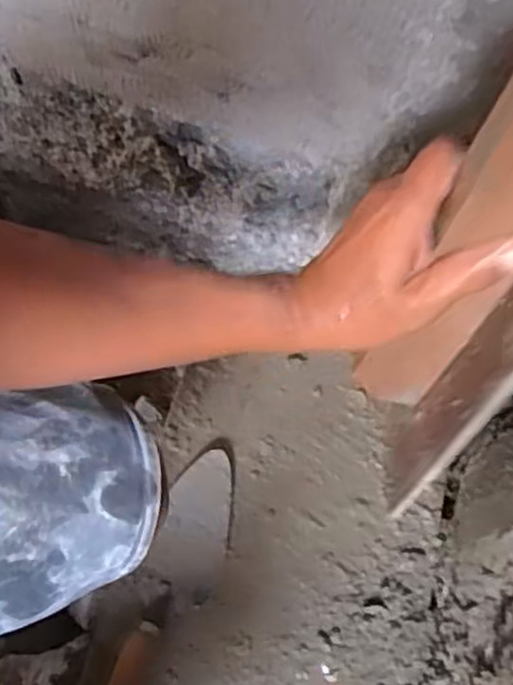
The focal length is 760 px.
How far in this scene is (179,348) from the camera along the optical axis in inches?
17.93

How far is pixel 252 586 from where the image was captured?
2.386 feet

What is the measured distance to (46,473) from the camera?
0.453 meters

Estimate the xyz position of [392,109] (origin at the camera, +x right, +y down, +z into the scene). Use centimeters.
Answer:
(10.1, -17.7, 61.1)

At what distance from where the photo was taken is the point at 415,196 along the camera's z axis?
1.462 feet

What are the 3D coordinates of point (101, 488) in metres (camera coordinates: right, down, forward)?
(-0.097, 0.091, 0.460)

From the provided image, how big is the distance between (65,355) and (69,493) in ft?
0.310

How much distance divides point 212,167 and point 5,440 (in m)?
0.408

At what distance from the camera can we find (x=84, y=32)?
0.622 m

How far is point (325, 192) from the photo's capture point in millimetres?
761

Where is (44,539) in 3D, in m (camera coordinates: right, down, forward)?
(-0.131, 0.122, 0.451)

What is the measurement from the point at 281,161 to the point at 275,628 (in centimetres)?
43.8

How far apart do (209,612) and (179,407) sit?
219 millimetres

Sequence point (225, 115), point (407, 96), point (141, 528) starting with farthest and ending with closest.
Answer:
point (225, 115), point (407, 96), point (141, 528)

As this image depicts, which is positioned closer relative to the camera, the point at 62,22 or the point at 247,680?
the point at 62,22

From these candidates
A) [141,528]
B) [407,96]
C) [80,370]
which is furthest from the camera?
[407,96]

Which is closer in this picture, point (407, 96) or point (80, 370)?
point (80, 370)

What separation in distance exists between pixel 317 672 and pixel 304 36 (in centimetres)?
53.9

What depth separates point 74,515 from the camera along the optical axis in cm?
45.5

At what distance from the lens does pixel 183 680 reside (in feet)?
2.228

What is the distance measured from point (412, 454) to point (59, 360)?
273mm

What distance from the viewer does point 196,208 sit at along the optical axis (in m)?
0.844

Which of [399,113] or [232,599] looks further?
[232,599]
